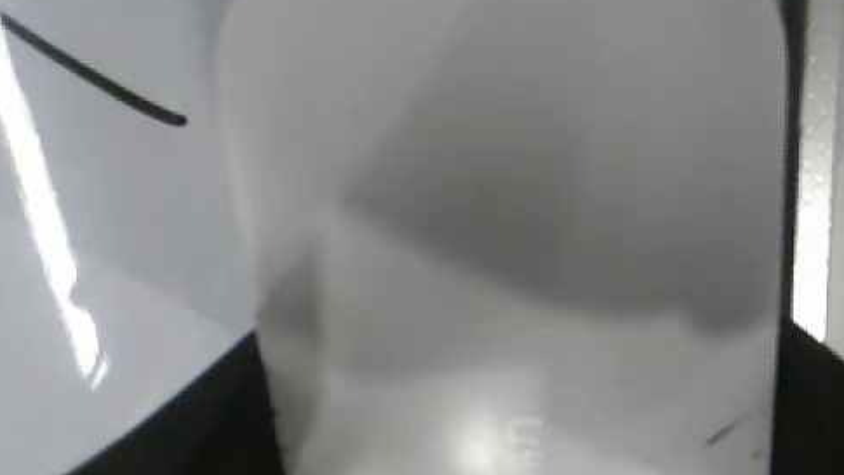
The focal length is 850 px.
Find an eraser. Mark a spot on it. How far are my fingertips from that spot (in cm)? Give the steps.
Where the fingertips would meet: pixel (521, 373), depth ≈ 12.1 cm
Eraser: pixel (510, 261), depth ≈ 9.4 cm
Ahead = object depth - fingertip depth = 9.4 - 12.1 = -2.7 cm
Right of the fingertips ≈ -0.1 cm
Down from the fingertips ≈ -1.8 cm
Straight-line distance = sqrt(ahead^2 + right^2 + down^2) = sqrt((-2.7)^2 + (-0.1)^2 + (-1.8)^2) = 3.2 cm
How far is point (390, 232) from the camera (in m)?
0.093
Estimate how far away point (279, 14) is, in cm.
8.8
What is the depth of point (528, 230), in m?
0.093
